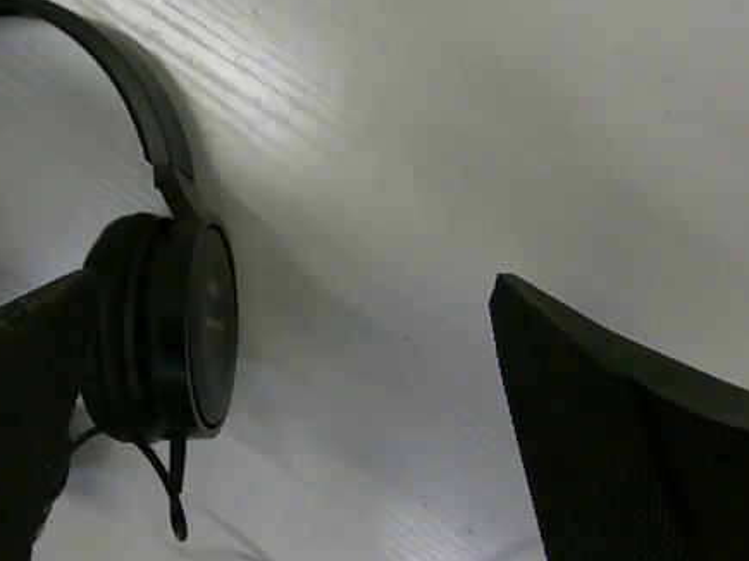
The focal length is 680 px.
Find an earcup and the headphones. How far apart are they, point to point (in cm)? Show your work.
Earcup: at (117, 391), depth ≈ 17.9 cm
Headphones: at (162, 357), depth ≈ 17.7 cm
Difference in the image plane ≈ 1.6 cm
Depth difference = 17.9 - 17.7 = 0.2 cm
Distance = √(difference in the image plane² + depth difference²) = √(1.6² + 0.2²) = 1.6 cm
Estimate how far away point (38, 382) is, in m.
0.119
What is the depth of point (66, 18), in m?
0.222
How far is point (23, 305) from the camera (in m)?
0.120
